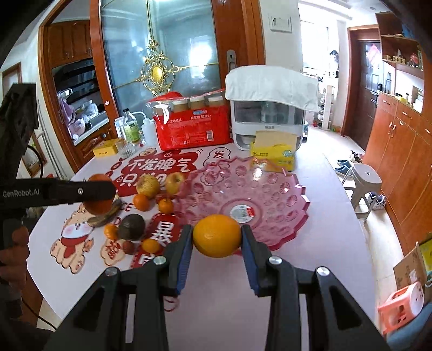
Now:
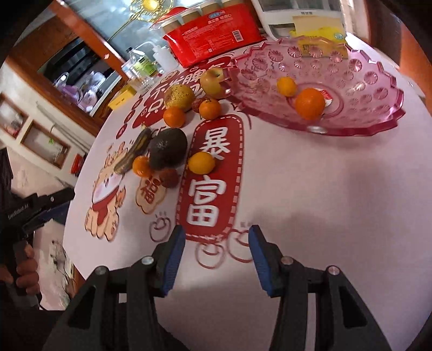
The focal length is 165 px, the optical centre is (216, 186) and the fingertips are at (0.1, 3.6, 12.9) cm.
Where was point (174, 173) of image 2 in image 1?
[131, 245]
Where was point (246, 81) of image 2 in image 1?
[194, 194]
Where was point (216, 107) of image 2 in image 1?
[170, 207]
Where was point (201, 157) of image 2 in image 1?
[151, 241]
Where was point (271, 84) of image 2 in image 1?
[213, 197]
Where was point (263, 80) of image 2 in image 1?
[208, 194]
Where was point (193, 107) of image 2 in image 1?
[155, 199]
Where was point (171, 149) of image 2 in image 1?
[133, 230]
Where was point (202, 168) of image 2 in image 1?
[150, 249]
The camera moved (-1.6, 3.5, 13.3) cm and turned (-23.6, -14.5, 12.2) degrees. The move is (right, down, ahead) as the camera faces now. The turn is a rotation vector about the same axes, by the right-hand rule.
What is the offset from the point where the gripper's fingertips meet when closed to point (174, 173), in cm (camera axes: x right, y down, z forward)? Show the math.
Same point in image 1: (131, 245)
Lens distortion: too large to triangulate
Estimated depth ~ 24.1 cm
Right of the camera ~ -6.4 cm
Down from the camera ~ -1.9 cm
Offset = (right, down, depth) - fingertips = (-6.4, -1.9, 24.1) - (0.1, 3.6, 12.9) = (-6.5, -5.5, 11.2) cm
Would the fingertips close on that exact spot? no
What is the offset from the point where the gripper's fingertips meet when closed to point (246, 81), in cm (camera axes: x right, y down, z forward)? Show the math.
Same point in image 1: (194, 194)
Lens distortion: too large to triangulate
Estimated depth ~ 22.1 cm
Right of the camera ~ 4.7 cm
Down from the camera ~ -16.5 cm
Offset = (right, down, depth) - fingertips = (4.7, -16.5, 22.1) - (0.1, 3.6, 12.9) = (4.6, -20.1, 9.2) cm
Would the fingertips close on that exact spot? no
